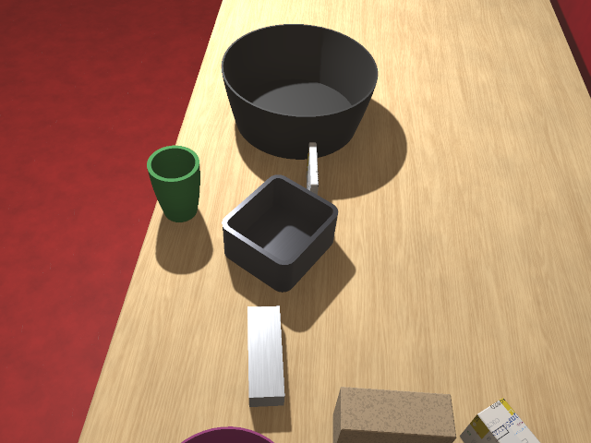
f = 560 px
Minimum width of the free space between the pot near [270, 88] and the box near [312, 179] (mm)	15
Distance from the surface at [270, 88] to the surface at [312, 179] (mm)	243
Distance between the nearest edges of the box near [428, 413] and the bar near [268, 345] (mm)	46
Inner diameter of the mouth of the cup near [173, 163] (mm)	47
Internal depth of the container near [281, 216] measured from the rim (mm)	45
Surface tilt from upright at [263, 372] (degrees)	90
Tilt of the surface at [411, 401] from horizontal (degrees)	0
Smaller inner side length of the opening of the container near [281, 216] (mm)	81
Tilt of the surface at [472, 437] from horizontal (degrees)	90
